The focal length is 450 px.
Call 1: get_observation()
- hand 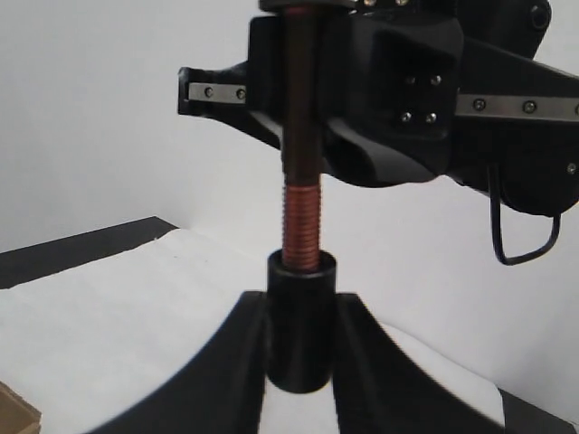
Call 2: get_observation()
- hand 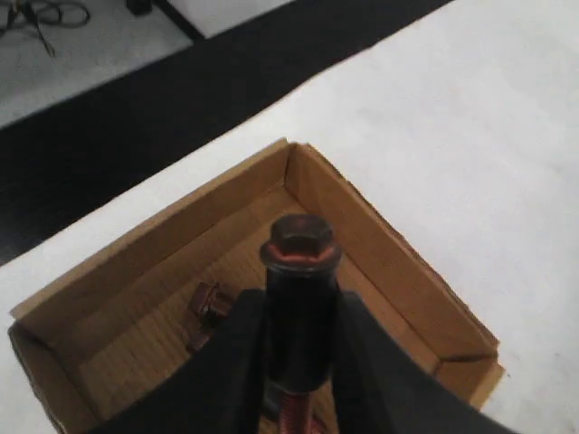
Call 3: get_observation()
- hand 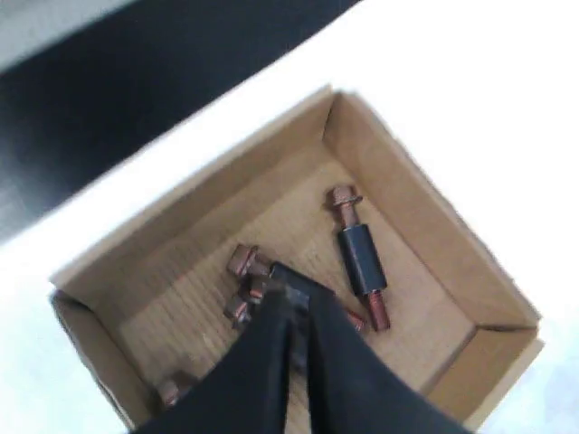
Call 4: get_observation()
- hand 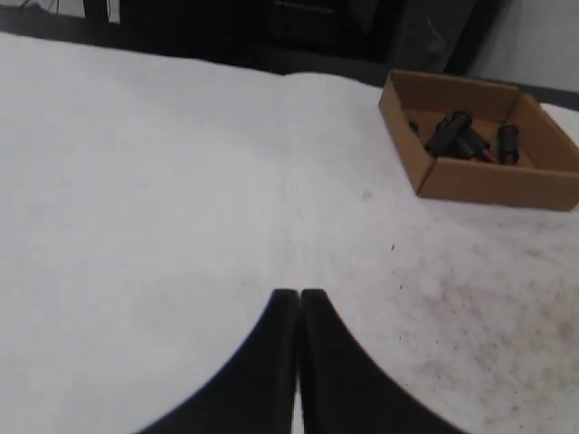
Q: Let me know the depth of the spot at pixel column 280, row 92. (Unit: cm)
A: 47.5
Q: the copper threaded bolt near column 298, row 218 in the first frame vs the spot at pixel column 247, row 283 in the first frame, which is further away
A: spot at pixel column 247, row 283 in the first frame
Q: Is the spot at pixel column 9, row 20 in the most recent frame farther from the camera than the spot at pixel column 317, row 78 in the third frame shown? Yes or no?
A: Yes.
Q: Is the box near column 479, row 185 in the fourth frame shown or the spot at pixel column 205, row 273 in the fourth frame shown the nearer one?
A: spot at pixel column 205, row 273 in the fourth frame shown
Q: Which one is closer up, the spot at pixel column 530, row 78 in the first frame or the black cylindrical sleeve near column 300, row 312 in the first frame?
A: black cylindrical sleeve near column 300, row 312 in the first frame
